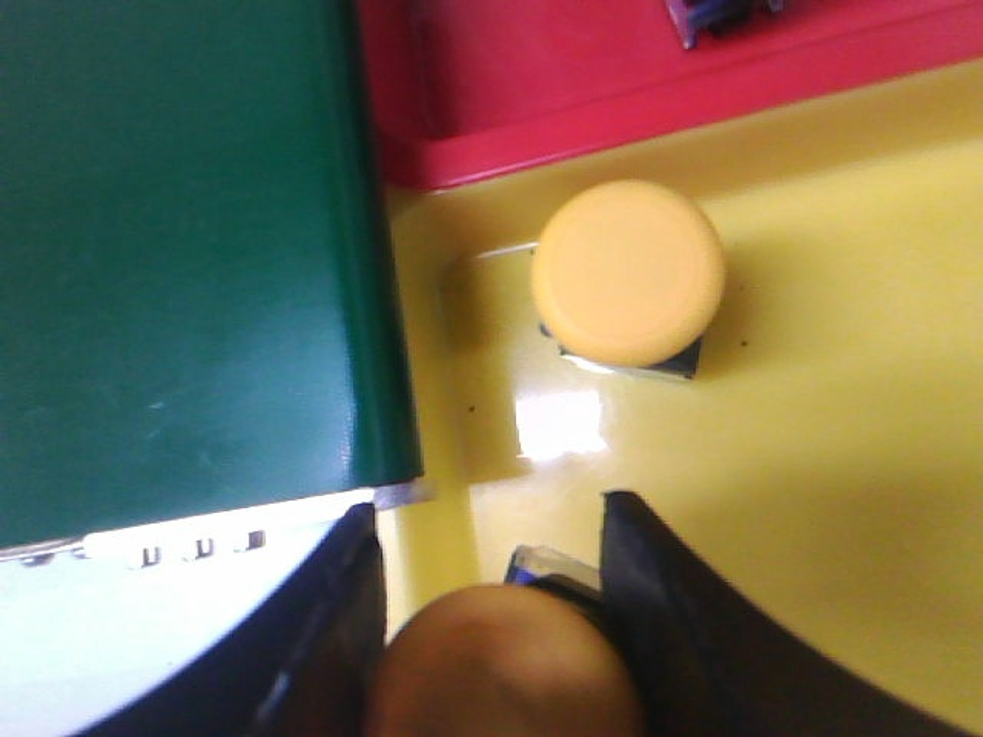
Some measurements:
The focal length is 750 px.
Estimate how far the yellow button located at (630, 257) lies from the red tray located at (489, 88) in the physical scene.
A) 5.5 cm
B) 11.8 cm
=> B
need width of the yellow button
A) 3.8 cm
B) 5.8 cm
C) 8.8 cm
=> A
